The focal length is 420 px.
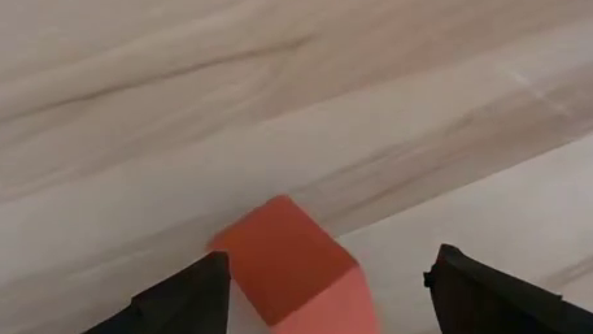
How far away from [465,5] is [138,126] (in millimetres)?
136

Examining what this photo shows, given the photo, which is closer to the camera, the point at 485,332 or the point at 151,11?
the point at 485,332

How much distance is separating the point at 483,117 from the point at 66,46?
0.494 ft

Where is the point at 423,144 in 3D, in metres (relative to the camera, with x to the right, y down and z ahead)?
(0.046, -0.008, 0.155)

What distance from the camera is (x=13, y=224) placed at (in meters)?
0.12

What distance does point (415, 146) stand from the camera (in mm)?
155

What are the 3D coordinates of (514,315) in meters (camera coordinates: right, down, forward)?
(0.037, 0.025, 0.071)

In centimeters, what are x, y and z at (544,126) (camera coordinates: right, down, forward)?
(9.7, -1.6, 16.8)

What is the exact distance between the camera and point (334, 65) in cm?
15.7

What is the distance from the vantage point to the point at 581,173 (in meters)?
0.17

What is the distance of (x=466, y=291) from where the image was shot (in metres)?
0.08

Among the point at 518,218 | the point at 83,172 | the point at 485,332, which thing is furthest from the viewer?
the point at 518,218

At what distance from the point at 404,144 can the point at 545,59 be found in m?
0.08

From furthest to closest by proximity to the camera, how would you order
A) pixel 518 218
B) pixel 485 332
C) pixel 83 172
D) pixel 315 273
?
pixel 518 218
pixel 83 172
pixel 315 273
pixel 485 332

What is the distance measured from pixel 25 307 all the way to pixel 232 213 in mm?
66

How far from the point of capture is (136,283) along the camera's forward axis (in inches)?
4.91

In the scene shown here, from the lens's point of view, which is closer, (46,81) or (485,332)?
(485,332)

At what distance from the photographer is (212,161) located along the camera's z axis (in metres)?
0.14

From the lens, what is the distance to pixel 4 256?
0.394 ft

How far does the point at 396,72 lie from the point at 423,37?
2.0cm

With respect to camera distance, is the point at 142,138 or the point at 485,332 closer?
the point at 485,332

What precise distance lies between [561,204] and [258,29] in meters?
0.13

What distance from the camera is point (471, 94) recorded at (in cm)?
16.5
